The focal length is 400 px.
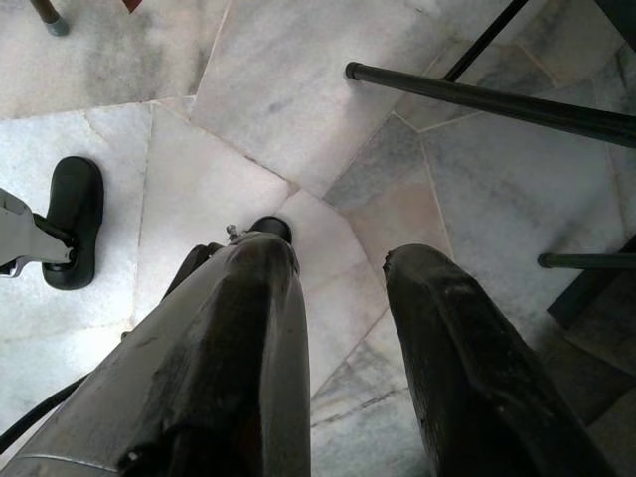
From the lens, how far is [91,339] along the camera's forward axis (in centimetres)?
62.2

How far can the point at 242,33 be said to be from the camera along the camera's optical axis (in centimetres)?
58.1

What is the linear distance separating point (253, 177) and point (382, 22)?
302 mm

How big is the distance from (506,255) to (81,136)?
68.5 centimetres

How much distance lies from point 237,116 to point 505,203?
445mm

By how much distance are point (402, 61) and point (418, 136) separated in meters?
0.116

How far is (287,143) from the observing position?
1.987 ft

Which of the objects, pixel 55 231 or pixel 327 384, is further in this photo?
pixel 327 384

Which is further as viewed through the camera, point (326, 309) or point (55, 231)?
point (326, 309)

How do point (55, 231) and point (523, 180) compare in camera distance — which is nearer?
point (55, 231)

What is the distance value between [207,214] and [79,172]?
7.48 inches

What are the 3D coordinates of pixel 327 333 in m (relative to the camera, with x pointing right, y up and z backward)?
(0.026, -0.163, -0.644)

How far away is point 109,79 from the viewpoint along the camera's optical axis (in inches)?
22.77

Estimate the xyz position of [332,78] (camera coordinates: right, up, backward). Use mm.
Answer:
(32, 234, -596)

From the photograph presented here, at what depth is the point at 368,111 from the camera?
60.6 centimetres

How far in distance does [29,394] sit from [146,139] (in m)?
0.444

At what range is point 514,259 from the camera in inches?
25.47

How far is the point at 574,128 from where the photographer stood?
0.320 meters

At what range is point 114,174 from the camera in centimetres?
59.5

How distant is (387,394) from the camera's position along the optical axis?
2.168ft

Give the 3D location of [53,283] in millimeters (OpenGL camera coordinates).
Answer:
(-375, -74, -578)
